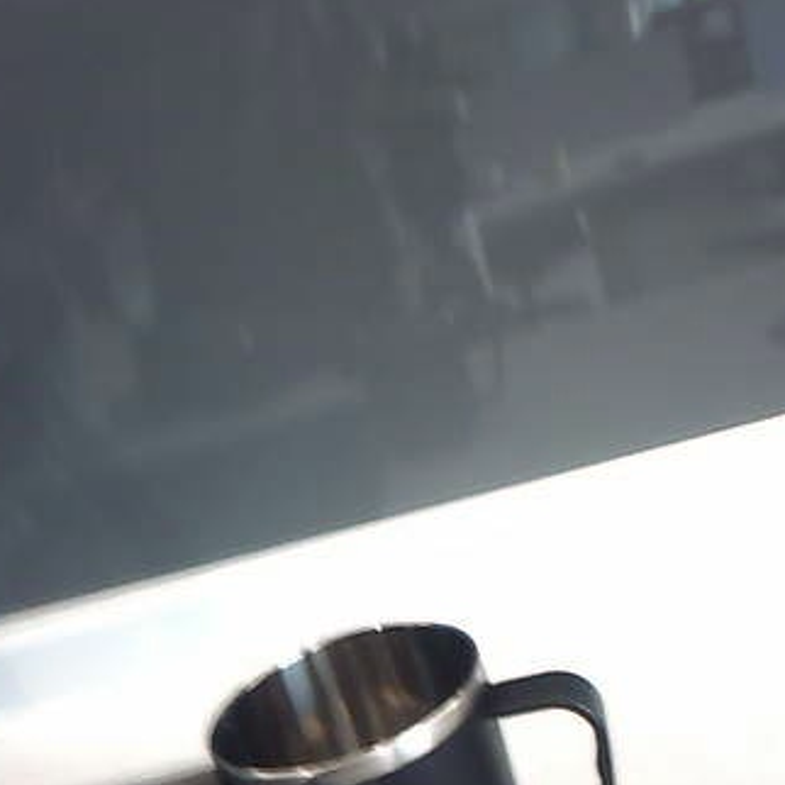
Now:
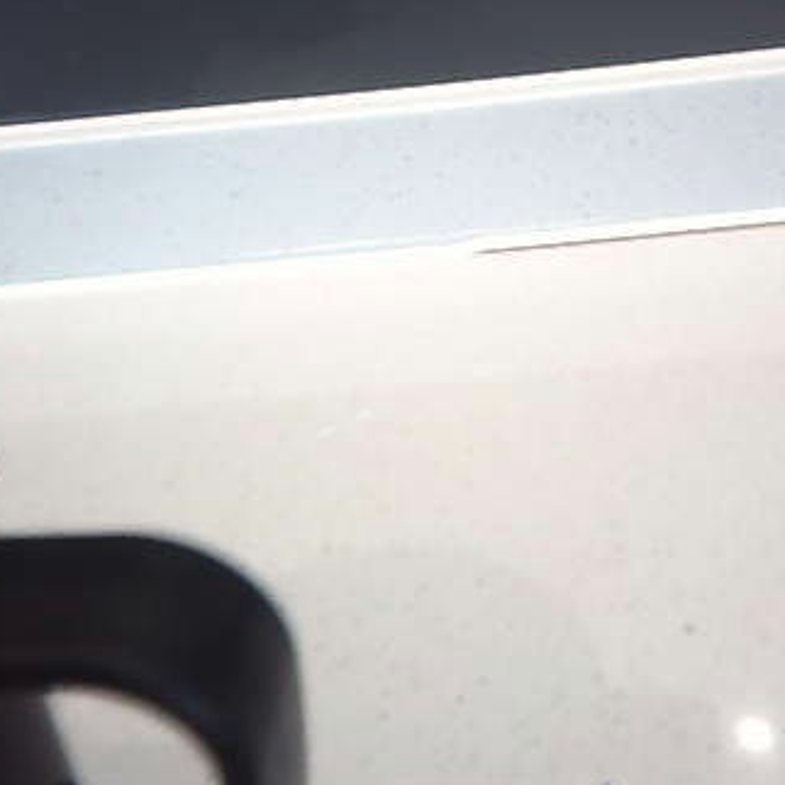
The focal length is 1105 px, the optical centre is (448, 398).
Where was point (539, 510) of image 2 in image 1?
[677, 706]
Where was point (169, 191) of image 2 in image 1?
[412, 568]
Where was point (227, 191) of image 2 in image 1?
[446, 561]
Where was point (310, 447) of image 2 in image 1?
hidden
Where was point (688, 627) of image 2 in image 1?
[766, 744]
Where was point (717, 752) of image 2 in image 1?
out of view
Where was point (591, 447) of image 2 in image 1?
[698, 669]
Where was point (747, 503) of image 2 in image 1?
out of view
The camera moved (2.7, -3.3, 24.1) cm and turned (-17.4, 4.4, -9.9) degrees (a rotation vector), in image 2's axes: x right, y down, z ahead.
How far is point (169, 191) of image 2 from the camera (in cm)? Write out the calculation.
In image 1: (412, 568)
Lens distortion: small
Corrected for the turn = (412, 568) rotated by (17.4, -4.4, 9.9) degrees = (327, 215)
Disparity in x = 327 - 169 = 158 px
Pixels from centre = 327 - 448 = -121 px
Depth = (focal length * move right - pixels from centre * move ahead) / disparity = (1105 * 2.7 - (-121) * 24.1) / 158 = (2983.5 - (-2916.1)) / 158 = 5899.6 / 158 = 37.3 cm
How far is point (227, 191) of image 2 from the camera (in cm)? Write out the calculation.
In image 1: (446, 561)
Lens distortion: small
Corrected for the turn = (446, 561) rotated by (17.4, -4.4, 9.9) degrees = (362, 214)
Disparity in x = 362 - 227 = 135 px
Pixels from centre = 362 - 448 = -86 px
Depth = (focal length * move right - pixels from centre * move ahead) / disparity = (1105 * 2.7 - (-86) * 24.1) / 135 = (2983.5 - (-2072.6)) / 135 = 5056.1 / 135 = 37.5 cm
